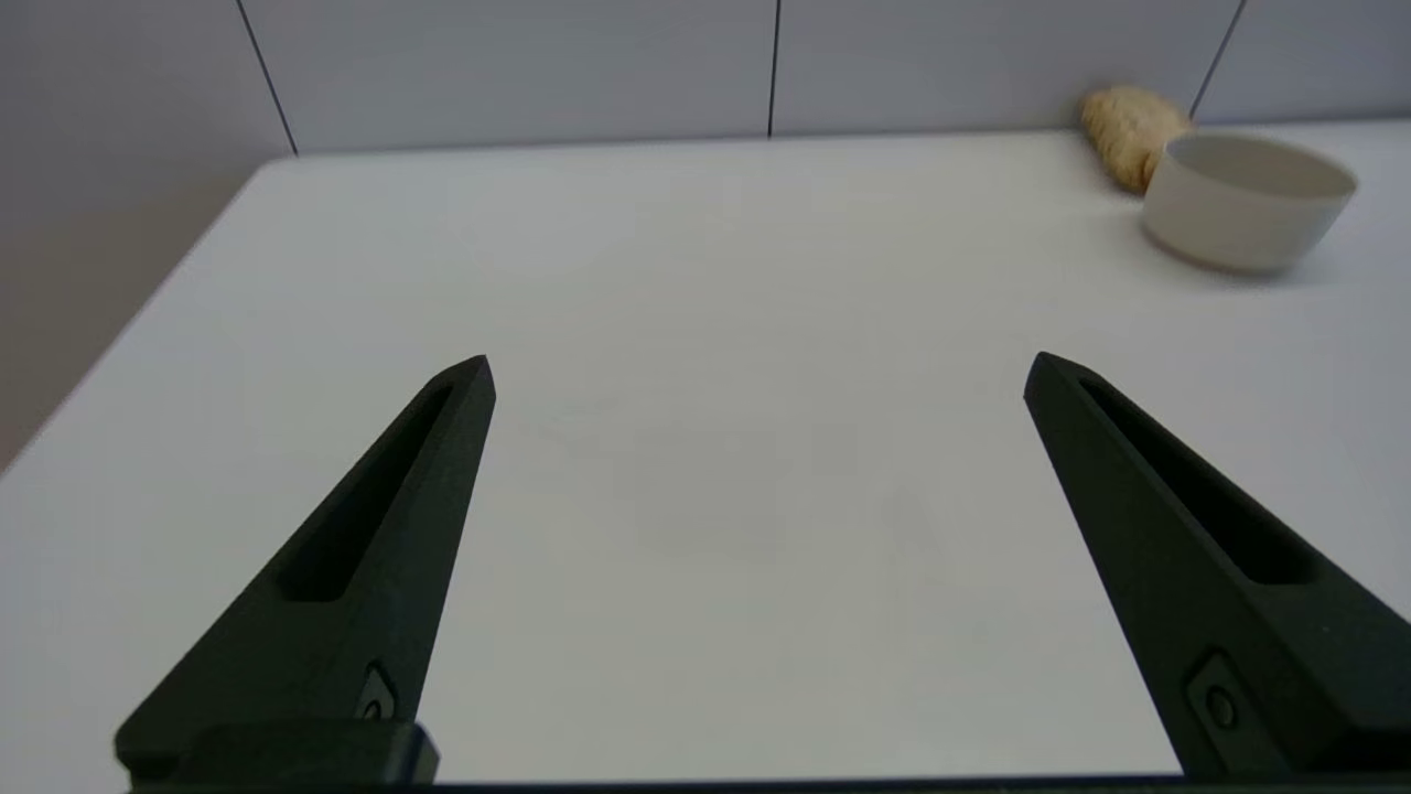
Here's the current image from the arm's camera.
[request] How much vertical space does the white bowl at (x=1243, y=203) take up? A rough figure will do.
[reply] 6 cm.
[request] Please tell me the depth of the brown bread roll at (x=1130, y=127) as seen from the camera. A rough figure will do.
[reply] 56 cm.
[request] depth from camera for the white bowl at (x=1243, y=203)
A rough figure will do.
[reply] 44 cm.
